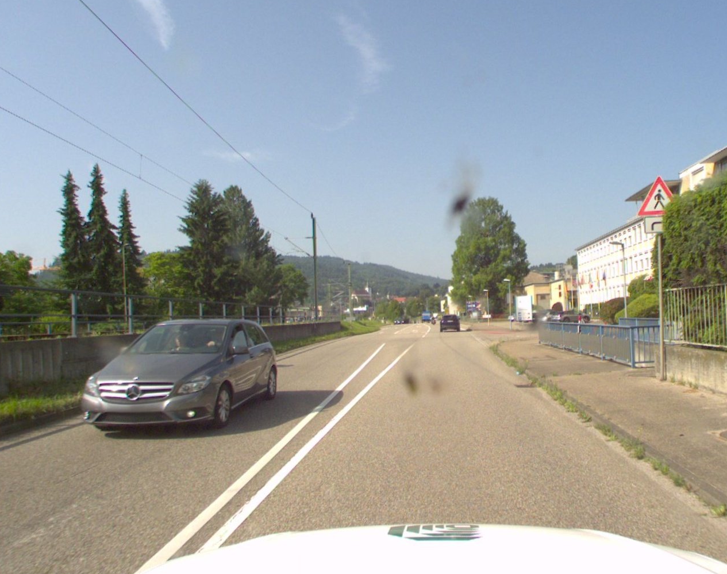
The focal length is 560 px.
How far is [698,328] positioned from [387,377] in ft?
25.2

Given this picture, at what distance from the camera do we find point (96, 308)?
4952cm

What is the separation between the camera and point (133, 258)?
50596 millimetres

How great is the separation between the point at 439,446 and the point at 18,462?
15.7ft

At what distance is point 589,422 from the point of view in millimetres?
7545

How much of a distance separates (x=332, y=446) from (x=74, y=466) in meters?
2.77

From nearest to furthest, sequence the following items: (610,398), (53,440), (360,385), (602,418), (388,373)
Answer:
1. (602,418)
2. (53,440)
3. (610,398)
4. (360,385)
5. (388,373)

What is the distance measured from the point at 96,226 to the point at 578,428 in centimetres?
5041

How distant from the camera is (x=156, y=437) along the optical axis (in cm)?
775

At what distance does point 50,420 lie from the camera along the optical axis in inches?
357

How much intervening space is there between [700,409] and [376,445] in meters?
4.59

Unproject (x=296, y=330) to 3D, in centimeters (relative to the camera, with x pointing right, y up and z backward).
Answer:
(-382, -261, -3413)

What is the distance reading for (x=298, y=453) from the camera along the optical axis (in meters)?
6.50

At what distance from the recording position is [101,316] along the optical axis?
49.7 metres

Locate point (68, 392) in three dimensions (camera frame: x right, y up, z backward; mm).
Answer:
(-5515, -1999, -11250)

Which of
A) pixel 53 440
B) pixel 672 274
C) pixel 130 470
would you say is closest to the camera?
pixel 130 470

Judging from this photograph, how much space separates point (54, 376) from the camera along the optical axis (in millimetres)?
11627

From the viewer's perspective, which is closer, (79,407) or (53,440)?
(53,440)

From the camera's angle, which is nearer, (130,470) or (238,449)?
(130,470)

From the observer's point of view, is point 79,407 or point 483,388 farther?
point 483,388

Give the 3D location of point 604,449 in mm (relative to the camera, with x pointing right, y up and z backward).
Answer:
(2798, -1846, -6066)

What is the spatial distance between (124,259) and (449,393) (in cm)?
4476

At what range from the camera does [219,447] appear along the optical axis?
6.94 m
